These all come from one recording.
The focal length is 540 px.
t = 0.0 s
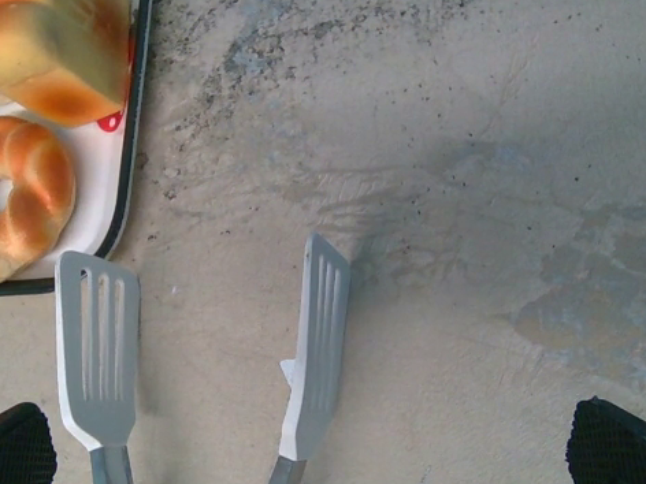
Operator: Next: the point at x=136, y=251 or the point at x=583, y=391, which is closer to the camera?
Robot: I'd say the point at x=583, y=391.
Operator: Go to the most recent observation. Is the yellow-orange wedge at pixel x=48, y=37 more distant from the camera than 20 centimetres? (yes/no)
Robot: yes
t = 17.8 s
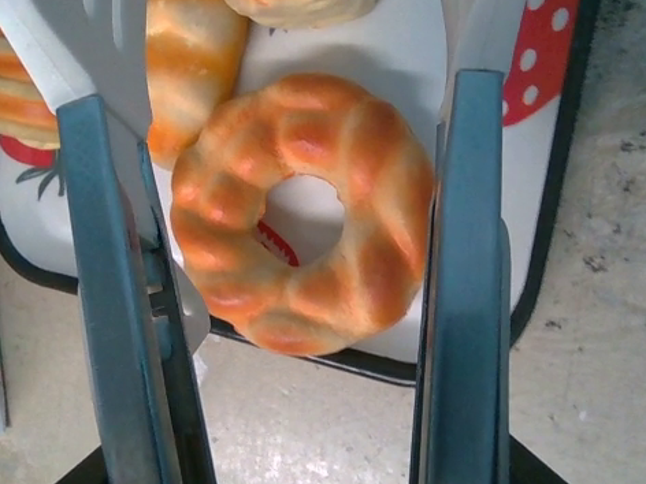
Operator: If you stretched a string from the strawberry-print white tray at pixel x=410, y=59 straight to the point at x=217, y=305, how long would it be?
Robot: Best guess: 12.0 centimetres.
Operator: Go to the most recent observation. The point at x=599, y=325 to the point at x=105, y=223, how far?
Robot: The distance is about 17.7 centimetres.
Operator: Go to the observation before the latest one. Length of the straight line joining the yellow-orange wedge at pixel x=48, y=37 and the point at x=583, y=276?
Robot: I'd say 27.5 centimetres.
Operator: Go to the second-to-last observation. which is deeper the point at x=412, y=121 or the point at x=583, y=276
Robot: The point at x=412, y=121, it's more distant.
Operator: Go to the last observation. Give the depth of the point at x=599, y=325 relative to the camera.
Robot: It's roughly 19.1 centimetres from the lens.
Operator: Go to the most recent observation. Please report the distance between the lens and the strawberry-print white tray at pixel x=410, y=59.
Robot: The strawberry-print white tray at pixel x=410, y=59 sits about 20.7 centimetres away.
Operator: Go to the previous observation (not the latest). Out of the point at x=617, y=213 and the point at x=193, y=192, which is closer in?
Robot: The nearer one is the point at x=617, y=213.
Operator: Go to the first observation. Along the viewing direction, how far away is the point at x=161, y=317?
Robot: Approximately 27.6 centimetres.
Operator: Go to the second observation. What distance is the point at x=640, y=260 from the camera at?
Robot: The camera is 18.6 centimetres from the point at x=640, y=260.
